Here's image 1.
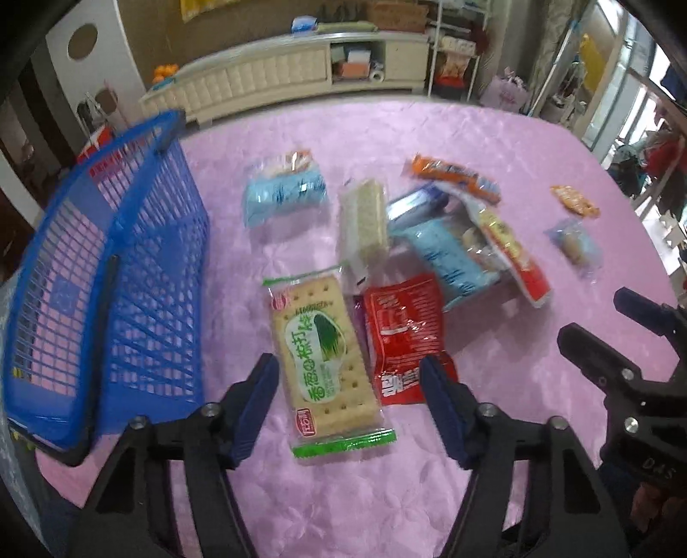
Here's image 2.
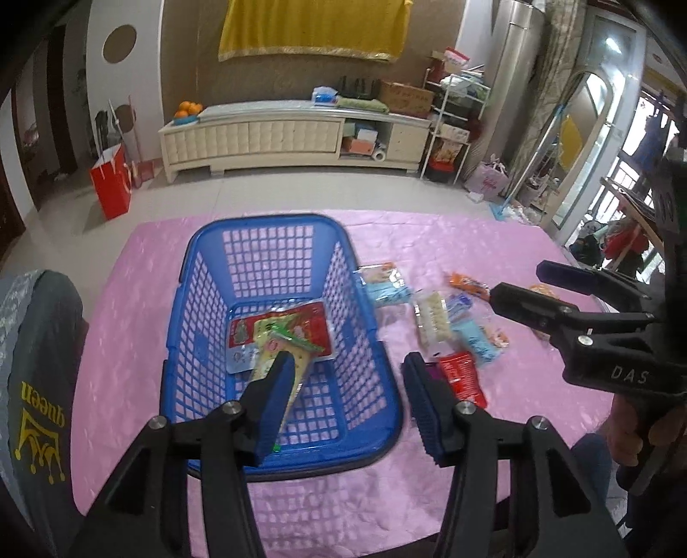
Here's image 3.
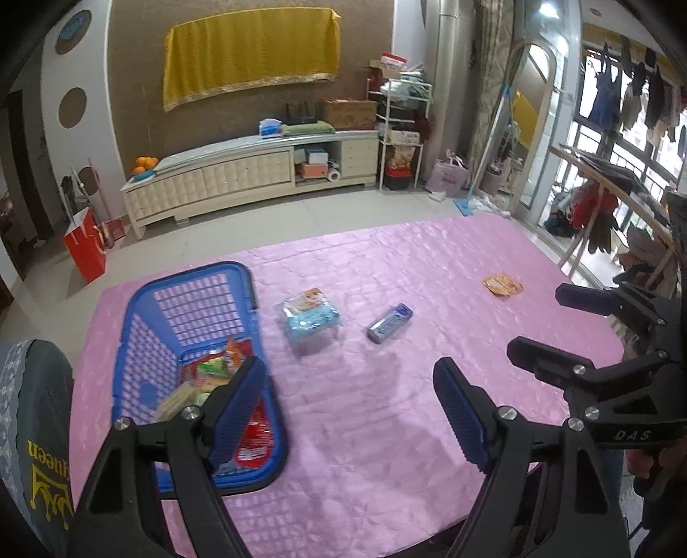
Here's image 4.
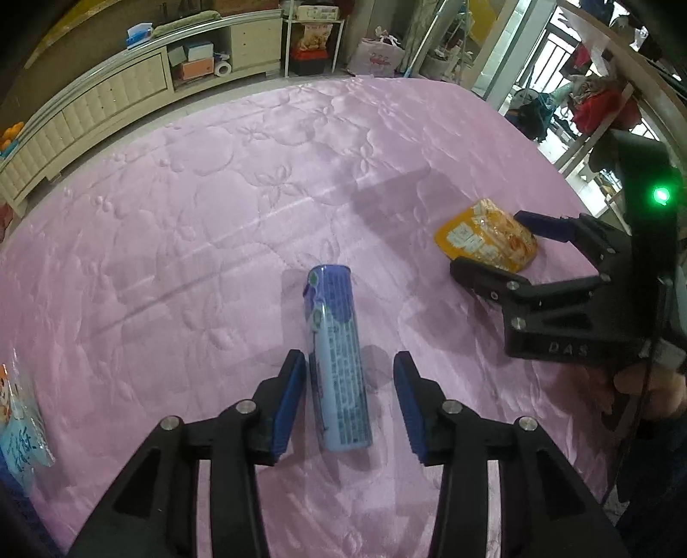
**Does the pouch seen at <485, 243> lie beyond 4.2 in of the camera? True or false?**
true

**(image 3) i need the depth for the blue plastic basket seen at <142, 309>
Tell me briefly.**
About 10.7 in.

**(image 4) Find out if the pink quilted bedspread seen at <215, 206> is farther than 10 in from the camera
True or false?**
false

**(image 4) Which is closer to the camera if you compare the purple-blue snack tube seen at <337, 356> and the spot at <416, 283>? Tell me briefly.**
the purple-blue snack tube seen at <337, 356>

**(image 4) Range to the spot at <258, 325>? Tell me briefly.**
5.0 in or so.

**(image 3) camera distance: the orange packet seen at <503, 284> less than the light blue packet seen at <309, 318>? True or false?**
false

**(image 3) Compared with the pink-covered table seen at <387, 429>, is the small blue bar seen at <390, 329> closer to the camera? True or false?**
false

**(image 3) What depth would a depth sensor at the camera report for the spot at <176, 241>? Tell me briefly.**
Around 51.3 in.

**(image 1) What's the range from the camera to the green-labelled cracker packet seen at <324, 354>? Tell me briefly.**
It's about 6.1 in away.

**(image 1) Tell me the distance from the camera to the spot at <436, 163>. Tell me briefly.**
That's 9.8 in.

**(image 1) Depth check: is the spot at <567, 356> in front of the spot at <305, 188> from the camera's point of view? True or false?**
true

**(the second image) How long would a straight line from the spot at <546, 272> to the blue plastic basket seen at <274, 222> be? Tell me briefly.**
Around 11.1 in, point to point.

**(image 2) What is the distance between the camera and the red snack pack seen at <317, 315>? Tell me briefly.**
Around 12.9 in.

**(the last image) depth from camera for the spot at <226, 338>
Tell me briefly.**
The spot at <226, 338> sits about 4.8 in away.

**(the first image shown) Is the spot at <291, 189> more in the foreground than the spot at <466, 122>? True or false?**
true

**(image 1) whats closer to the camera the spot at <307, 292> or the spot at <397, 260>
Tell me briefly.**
I'd say the spot at <307, 292>.

